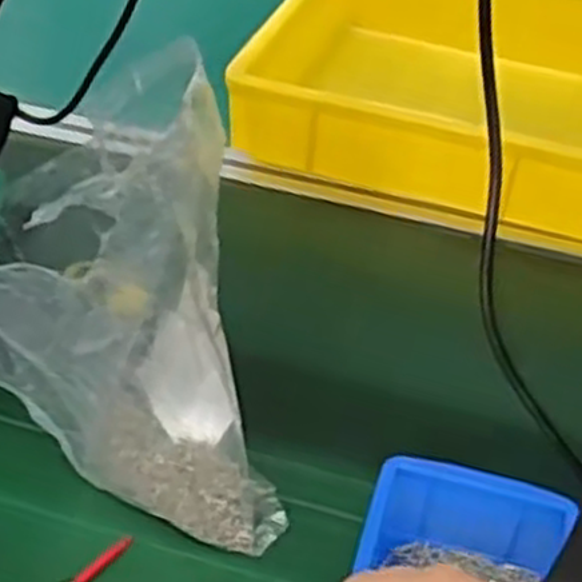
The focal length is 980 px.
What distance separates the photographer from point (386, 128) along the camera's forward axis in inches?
28.91

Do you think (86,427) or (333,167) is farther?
(333,167)

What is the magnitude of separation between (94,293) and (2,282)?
41 millimetres

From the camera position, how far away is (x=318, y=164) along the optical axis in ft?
2.45

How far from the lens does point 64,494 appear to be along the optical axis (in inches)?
21.12

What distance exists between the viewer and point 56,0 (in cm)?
145.3

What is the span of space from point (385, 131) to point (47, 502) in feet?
1.21

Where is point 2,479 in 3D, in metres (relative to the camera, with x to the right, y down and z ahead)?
(-0.160, 0.104, 0.540)

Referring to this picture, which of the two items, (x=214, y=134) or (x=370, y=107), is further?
(x=370, y=107)

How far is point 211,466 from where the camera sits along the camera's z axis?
0.53 meters

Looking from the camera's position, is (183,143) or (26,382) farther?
(26,382)

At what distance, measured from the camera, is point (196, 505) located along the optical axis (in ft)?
1.67

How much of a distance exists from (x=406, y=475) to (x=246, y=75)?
13.60 inches

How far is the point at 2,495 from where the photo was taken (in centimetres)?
54.5

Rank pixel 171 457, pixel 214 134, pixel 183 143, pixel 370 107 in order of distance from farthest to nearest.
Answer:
pixel 370 107 → pixel 171 457 → pixel 214 134 → pixel 183 143

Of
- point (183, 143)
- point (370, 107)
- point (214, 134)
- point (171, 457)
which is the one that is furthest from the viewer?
point (370, 107)

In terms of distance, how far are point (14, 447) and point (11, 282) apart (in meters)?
0.15

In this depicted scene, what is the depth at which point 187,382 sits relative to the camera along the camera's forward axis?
0.56 metres

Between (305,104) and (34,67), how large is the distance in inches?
32.98

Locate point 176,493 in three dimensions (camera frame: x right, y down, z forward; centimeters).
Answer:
(-6.1, 10.8, 52.0)

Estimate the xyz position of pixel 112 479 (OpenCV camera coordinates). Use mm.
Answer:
(-96, 102, 526)

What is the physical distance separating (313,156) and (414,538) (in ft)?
1.09

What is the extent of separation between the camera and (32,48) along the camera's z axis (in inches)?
56.81
